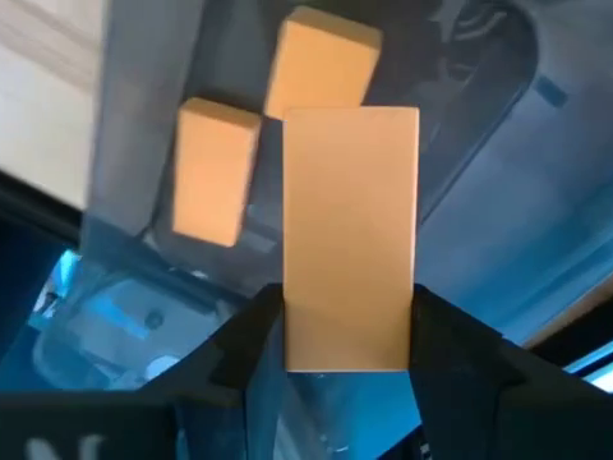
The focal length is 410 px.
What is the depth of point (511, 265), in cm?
20.2
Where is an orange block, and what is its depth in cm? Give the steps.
Location: (219, 128)
Edges: (175, 165), (249, 179)
Size in pixels = sqrt((249 - 175)^2 + (179 - 165)^2) = 75 px
Actual size ≈ 3.4 cm
Distance = focal length * actual size / size in pixels = 410 * 3.4 / 75 = 18.6 cm
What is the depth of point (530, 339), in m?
0.236
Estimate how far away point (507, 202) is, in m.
0.186
